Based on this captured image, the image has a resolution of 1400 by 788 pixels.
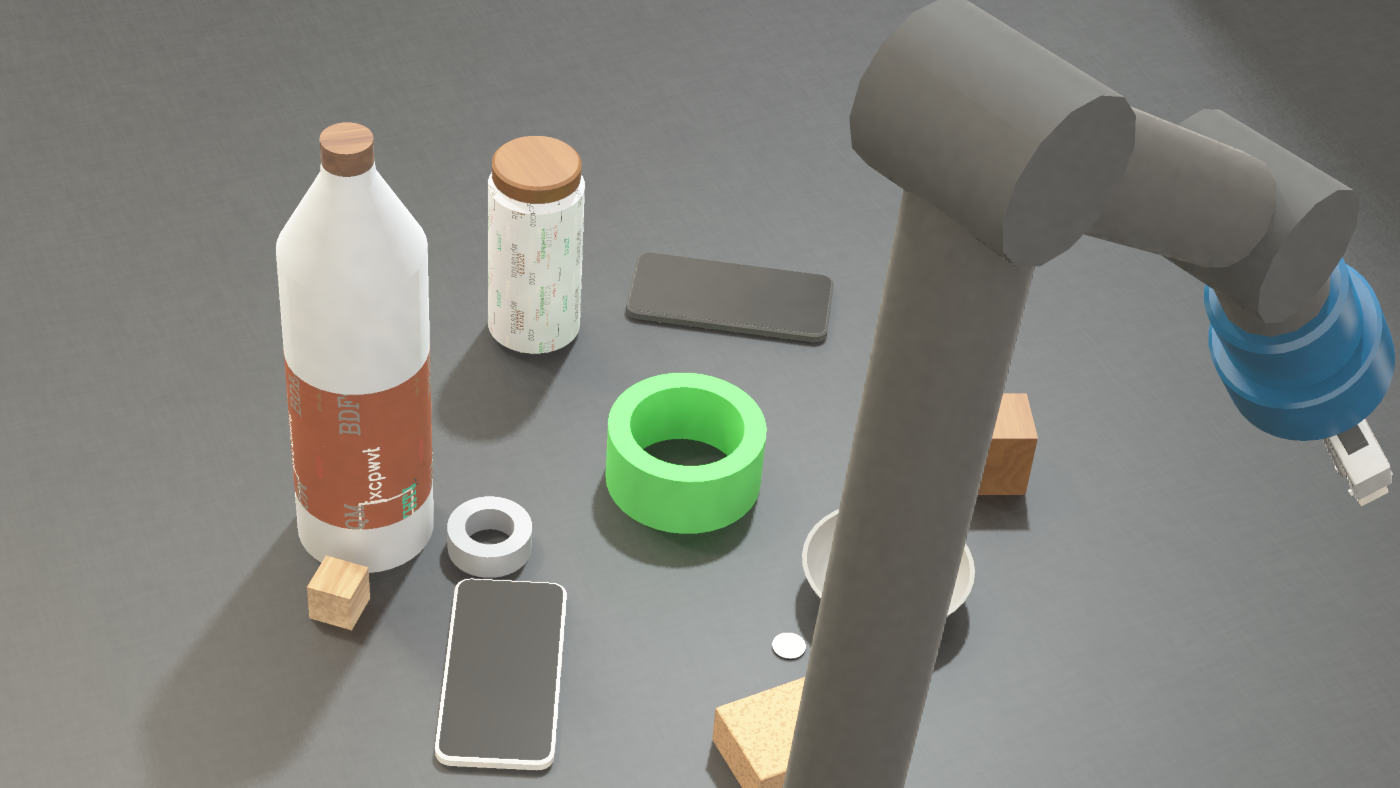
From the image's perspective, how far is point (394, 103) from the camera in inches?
73.82

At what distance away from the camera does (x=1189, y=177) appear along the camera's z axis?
89.0 centimetres

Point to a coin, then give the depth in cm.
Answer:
(788, 646), 147.4 cm

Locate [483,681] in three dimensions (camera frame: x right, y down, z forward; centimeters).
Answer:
(-13.2, 17.5, 143.0)

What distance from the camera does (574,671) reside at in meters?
1.451

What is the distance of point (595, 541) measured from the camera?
1.534m

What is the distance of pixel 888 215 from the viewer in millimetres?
1807

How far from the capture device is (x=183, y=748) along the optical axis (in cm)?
138.9

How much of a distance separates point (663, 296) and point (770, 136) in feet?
0.752

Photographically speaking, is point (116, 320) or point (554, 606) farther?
point (116, 320)

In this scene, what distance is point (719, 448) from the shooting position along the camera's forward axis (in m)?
1.604

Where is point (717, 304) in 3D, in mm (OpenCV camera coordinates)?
(13, -65, 1704)

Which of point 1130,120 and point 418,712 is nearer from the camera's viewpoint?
point 1130,120

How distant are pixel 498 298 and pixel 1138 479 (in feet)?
1.505

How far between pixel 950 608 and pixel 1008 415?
15.8 cm

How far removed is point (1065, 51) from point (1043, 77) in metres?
1.245

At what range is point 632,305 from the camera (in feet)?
5.570

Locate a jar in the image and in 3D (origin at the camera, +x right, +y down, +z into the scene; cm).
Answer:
(535, 244), at (-11.1, -10.1, 159.0)

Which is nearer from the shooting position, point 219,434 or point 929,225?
point 929,225
